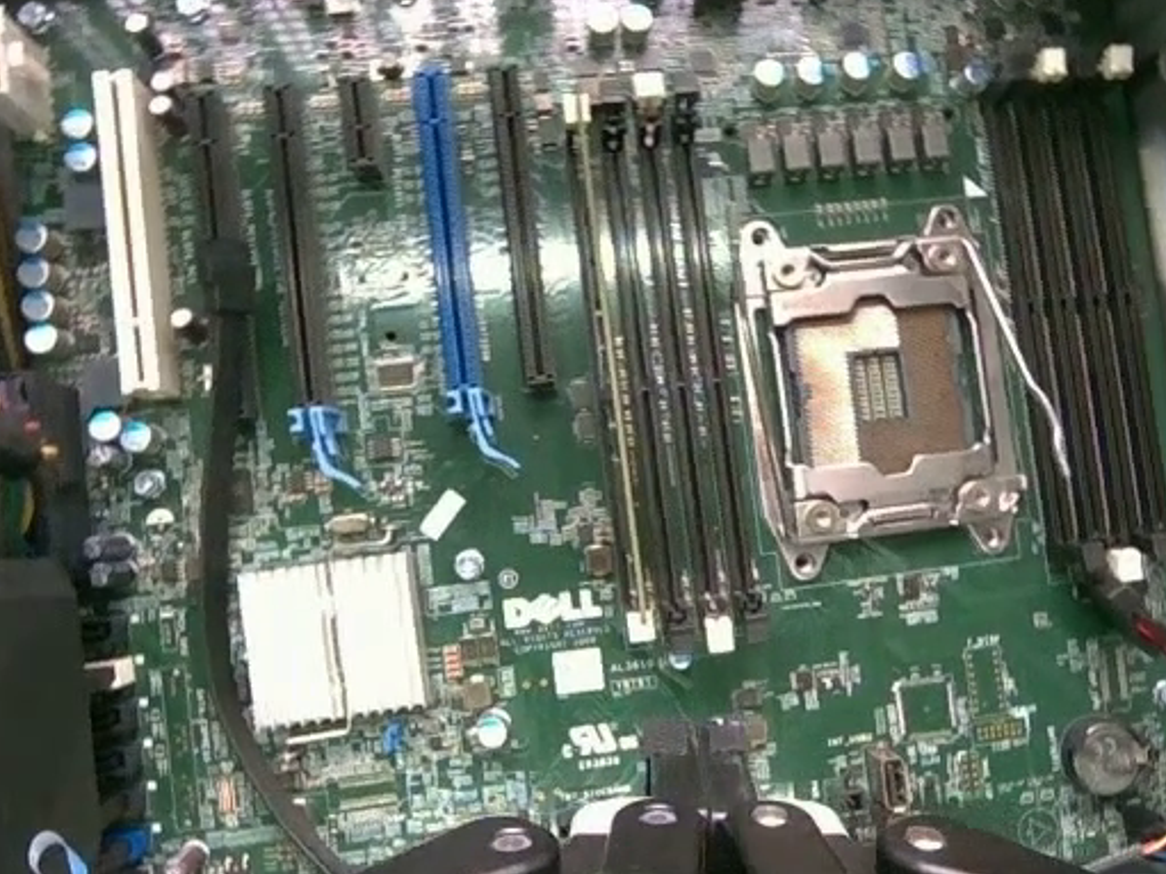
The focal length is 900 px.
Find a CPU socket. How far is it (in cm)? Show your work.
Pixel: (868, 338)
Edges: (858, 242), (899, 533)
Apparent span = sqrt((899 - 858)^2 + (533 - 242)^2) = 294 px
Real span: about 8.4 cm
Distance from the camera = focal length * real span / apparent span = 900 * 8.4 / 294 = 25.7 cm
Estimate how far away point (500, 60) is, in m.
0.257
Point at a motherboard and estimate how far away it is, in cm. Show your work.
Pixel: (710, 370)
Edges: (90, 464), (1164, 359)
Apparent span = sqrt((1164 - 90)^2 + (464 - 359)^2) = 1079 px
Real span: about 30.4 cm
Distance from the camera = focal length * real span / apparent span = 900 * 30.4 / 1079 = 25.4 cm
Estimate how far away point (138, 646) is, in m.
0.239
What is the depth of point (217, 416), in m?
0.228
